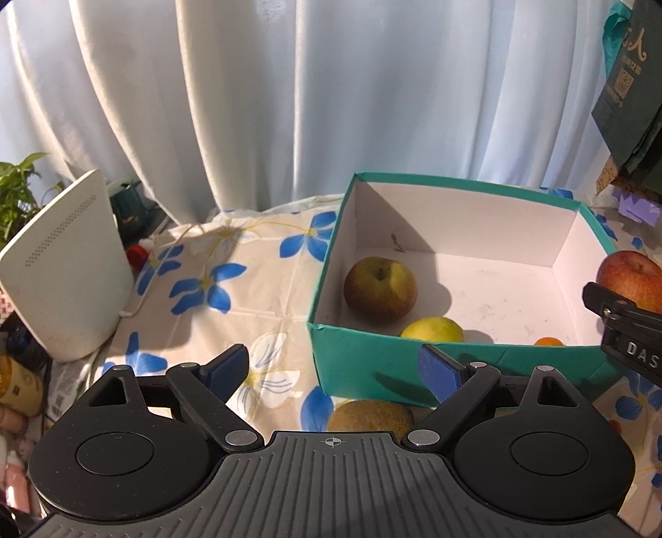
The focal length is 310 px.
The estimated depth of the spot at pixel x=371, y=269 from the camera is 0.283m.
The estimated depth of the spot at pixel x=466, y=414 from the camera is 0.065m.
The estimated depth of the spot at pixel x=257, y=26 from the camera is 0.300m.
The estimated depth of the spot at pixel x=287, y=221 from the camera is 0.445m.
The estimated depth of the spot at pixel x=429, y=146 from the camera is 0.469m.
The estimated depth of the spot at pixel x=533, y=135 from the camera is 0.428m.
